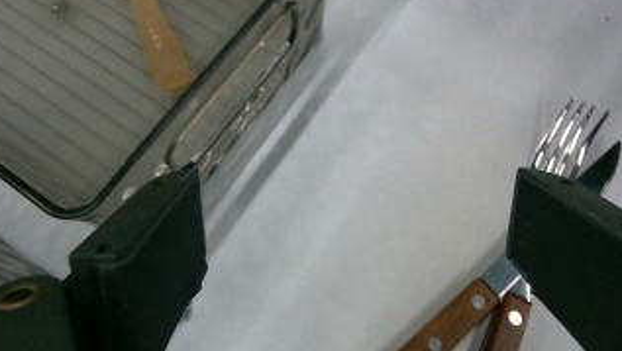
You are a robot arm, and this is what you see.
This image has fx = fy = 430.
> What's the camera depth reading for the fork near (568, 136)? Roughly is fine.
226 mm
> Camera-to-spot at (611, 267) range? Roughly is fine.
69 mm
> please estimate depth for the spoon near (148, 32)
Roughly is fine.
219 mm
> Give me the depth of the spot at (291, 34). Roughly is fine.
195 mm
> how far is the spot at (291, 34) from the spot at (309, 26) in real life
Roughly is fine.
20 mm
> what is distance between the spot at (538, 151) and the spoon near (148, 32)
Roughly is fine.
214 mm
